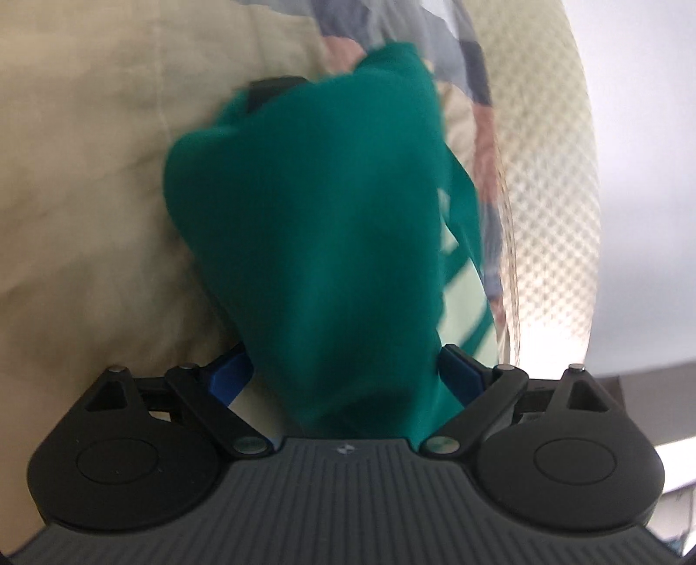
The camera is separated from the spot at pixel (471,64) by 62.1 centimetres.
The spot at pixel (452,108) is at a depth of 58.7 centimetres.
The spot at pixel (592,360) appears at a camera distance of 126.3 centimetres.
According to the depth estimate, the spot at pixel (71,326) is 7.9 centimetres from the camera.
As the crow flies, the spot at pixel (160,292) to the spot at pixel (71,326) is 4.1 centimetres.
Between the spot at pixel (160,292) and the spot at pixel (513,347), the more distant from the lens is the spot at pixel (513,347).
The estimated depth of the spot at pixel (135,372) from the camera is 10.0 centimetres.
